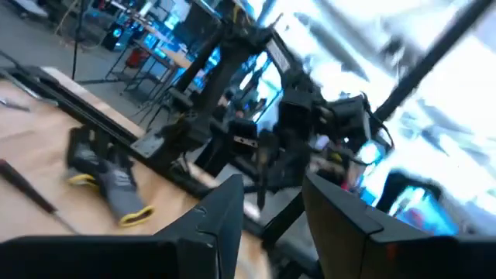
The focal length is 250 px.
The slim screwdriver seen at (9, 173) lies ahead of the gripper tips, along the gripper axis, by 22 centimetres.
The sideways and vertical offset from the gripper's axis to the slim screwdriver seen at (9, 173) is 35 centimetres to the left and 11 centimetres down.
